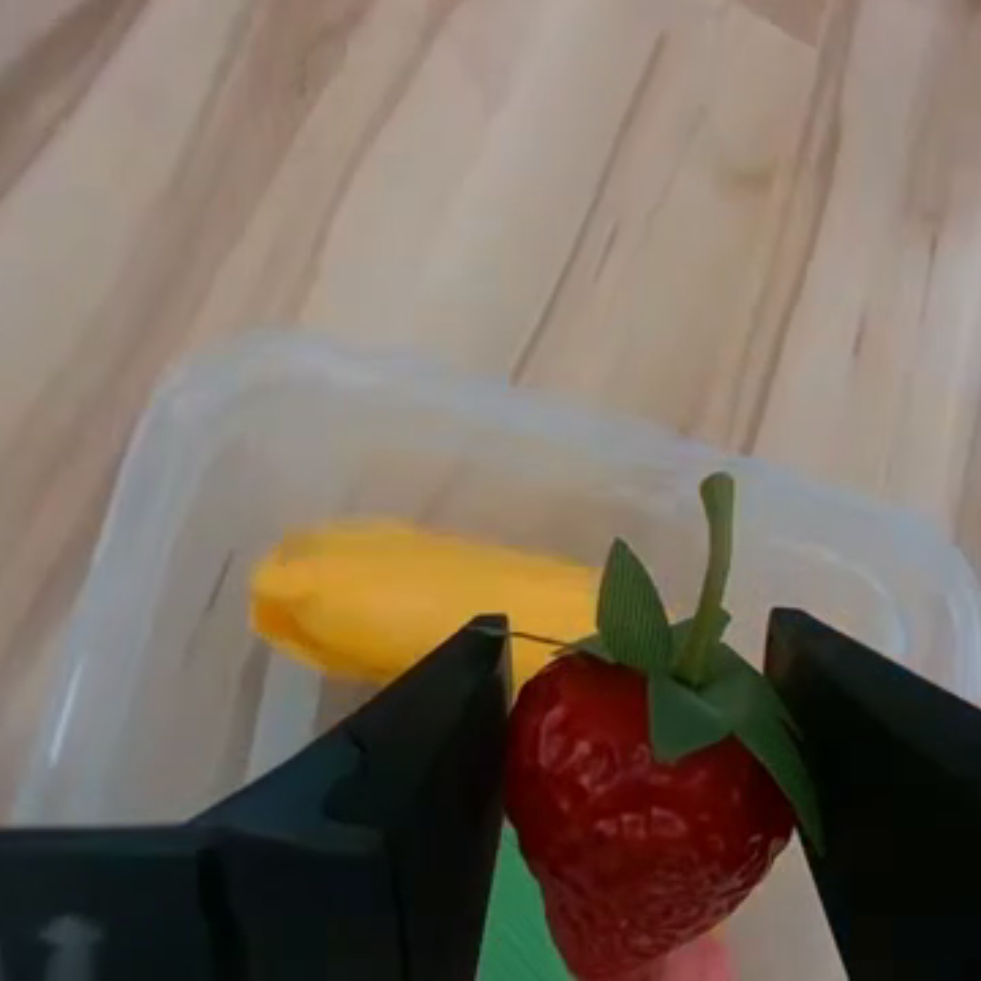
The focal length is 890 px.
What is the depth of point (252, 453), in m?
0.205
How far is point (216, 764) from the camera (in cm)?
18.7
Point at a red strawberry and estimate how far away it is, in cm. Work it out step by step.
Position in the image: (649, 835)
Edges: (513, 714), (719, 921)
Apparent span = √((719 - 513)² + (921 - 714)²) = 292 px
Physical span ≈ 3.0 cm
Distance from the camera = focal length · physical span / apparent span = 890 · 3.0 / 292 = 9.1 cm
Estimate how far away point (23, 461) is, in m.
0.187
